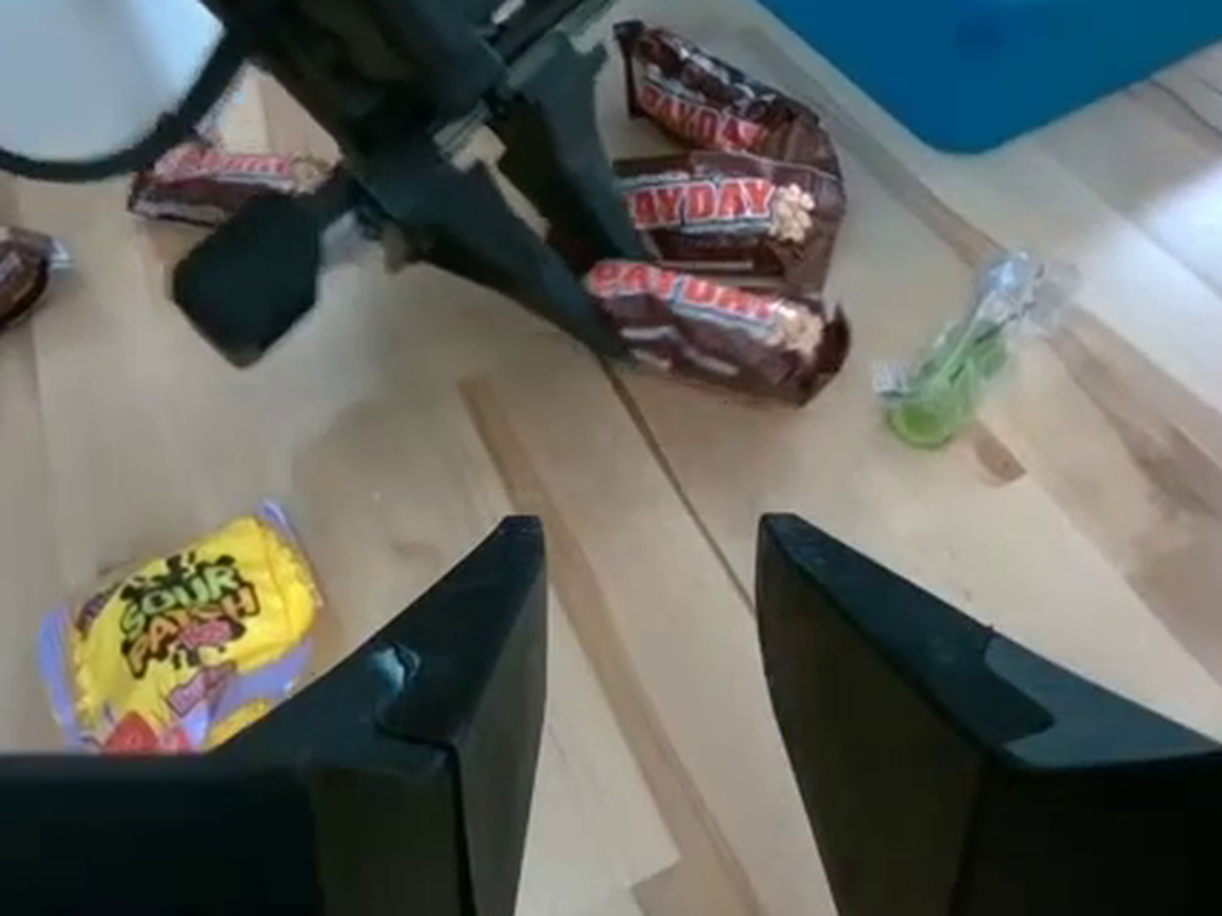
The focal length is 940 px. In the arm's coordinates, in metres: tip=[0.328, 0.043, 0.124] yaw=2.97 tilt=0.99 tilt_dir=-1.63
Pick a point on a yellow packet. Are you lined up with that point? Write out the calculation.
Yellow packet: pixel (173, 656)
Spot straight below the gripper: (738, 820)
Offset right in the picture ≈ -0.136 m
Offset up in the picture ≈ 0.037 m
Picture right, in the arm's axes = (cos(yaw), sin(yaw)) = (cos(2.97), sin(2.97)) = (-0.985, 0.171)
Picture up, in the arm's axes = (-sin(yaw), cos(yaw)) = (-0.171, -0.985)
Move = offset right * picture right + offset up * picture up = -0.136 * (-0.985, 0.171) + 0.037 * (-0.171, -0.985) = (0.128, -0.060) m
Goal = tip + move = (0.328, 0.043) + (0.128, -0.060) = (0.456, -0.017) m
Length of the move = sqrt(0.128^2 + (-0.060)^2) = 0.141 m
Lined up (within 0.02 m)? 0.141 >= 0.02, so no
